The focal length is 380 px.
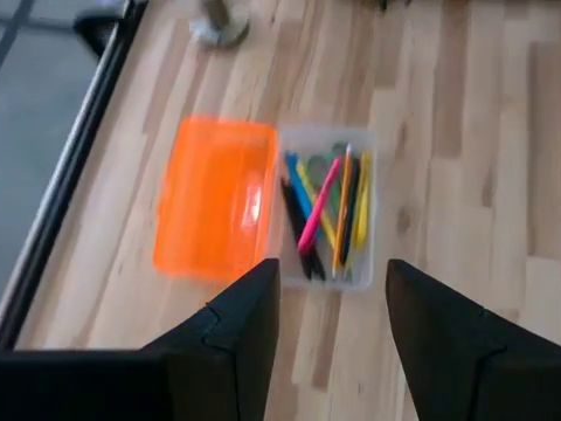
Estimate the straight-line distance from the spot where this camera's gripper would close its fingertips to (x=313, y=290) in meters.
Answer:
0.385

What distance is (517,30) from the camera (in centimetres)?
58.6

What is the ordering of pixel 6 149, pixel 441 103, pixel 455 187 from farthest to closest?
pixel 6 149, pixel 441 103, pixel 455 187

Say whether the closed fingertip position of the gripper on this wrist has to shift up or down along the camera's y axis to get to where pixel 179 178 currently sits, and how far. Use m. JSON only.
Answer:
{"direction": "up", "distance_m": 0.064}

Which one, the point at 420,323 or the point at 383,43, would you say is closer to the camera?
the point at 420,323

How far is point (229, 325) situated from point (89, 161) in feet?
2.000

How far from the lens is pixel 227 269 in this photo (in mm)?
506

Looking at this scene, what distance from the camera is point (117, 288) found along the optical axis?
52.3cm

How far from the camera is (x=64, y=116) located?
5.679 feet

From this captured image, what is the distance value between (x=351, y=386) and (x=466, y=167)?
1.093 feet

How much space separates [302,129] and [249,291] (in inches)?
20.09

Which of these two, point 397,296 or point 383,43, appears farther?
point 383,43

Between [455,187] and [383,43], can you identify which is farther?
[383,43]

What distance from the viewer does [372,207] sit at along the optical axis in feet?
1.650

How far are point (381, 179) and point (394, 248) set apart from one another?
10.1cm

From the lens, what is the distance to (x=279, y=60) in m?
0.622

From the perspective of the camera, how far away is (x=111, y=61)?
0.647m

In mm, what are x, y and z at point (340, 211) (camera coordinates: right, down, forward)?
(81, 1, 504)

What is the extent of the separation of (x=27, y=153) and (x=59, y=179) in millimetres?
1348

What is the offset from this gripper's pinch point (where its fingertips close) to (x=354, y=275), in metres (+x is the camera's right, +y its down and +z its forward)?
(0.078, 0.062, 0.369)

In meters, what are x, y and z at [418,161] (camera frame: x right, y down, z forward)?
(0.199, -0.069, 0.531)

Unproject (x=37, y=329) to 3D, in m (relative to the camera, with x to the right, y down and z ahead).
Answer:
(-0.320, 0.158, 0.517)

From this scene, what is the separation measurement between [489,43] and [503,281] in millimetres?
381

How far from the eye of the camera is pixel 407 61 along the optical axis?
1.941ft

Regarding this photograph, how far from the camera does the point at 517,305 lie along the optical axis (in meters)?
0.449

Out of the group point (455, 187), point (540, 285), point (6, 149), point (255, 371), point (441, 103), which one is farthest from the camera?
point (6, 149)

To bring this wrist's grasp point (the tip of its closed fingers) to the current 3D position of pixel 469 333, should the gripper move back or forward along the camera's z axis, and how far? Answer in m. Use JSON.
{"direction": "back", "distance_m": 0.046}
